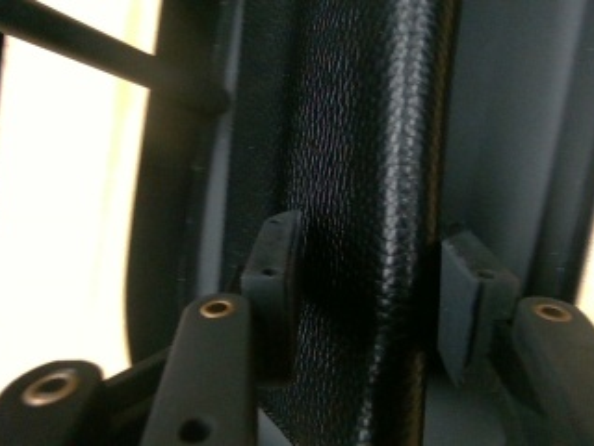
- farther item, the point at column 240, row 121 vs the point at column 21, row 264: The point at column 21, row 264
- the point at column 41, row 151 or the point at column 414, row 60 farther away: The point at column 41, row 151
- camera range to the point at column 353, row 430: 9.0 centimeters
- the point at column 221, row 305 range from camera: 7.4 centimeters
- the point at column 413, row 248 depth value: 8.8 centimeters
